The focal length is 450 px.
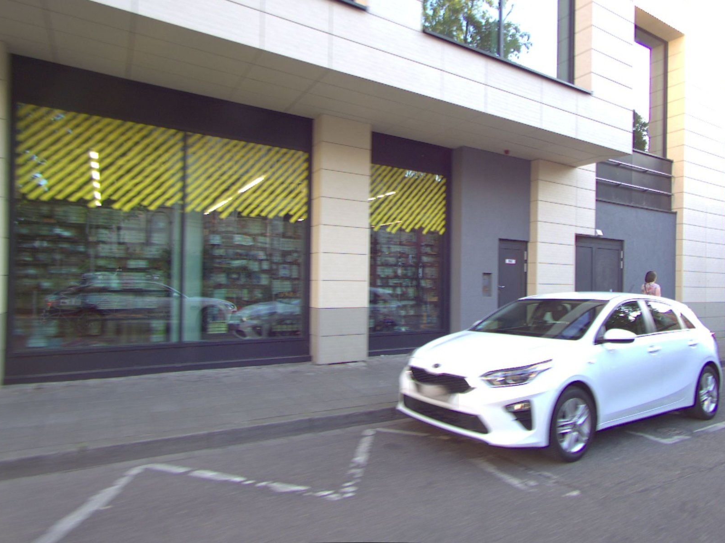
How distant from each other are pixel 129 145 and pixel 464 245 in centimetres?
585

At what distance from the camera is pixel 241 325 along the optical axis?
983cm

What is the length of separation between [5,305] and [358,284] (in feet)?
15.3

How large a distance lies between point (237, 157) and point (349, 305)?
2.83m

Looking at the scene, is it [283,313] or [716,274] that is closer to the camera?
[283,313]

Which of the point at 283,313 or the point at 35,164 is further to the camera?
the point at 283,313

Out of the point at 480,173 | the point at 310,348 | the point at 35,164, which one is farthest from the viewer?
the point at 480,173

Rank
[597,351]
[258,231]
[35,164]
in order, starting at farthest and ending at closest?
[258,231] > [35,164] > [597,351]

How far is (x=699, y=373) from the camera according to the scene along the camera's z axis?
17.1 ft

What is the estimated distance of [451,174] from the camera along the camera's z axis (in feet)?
28.9

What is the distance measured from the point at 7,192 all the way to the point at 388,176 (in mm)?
5520

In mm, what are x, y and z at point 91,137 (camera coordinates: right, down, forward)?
(-3530, -1675, 5863)

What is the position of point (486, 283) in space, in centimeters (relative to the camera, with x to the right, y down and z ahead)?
(254, 24, 908)

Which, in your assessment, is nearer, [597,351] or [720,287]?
[597,351]

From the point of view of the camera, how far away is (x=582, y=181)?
33.4ft

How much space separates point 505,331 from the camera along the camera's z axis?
15.3 ft

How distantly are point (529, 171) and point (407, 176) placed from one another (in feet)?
9.95

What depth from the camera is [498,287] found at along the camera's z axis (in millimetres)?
9239

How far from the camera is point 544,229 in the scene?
9.54m

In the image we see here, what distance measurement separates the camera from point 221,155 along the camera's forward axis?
21.8 ft

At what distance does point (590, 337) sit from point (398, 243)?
149ft

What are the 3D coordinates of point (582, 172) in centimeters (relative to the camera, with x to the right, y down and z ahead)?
(508, -220, 1025)

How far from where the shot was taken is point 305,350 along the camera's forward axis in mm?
7187
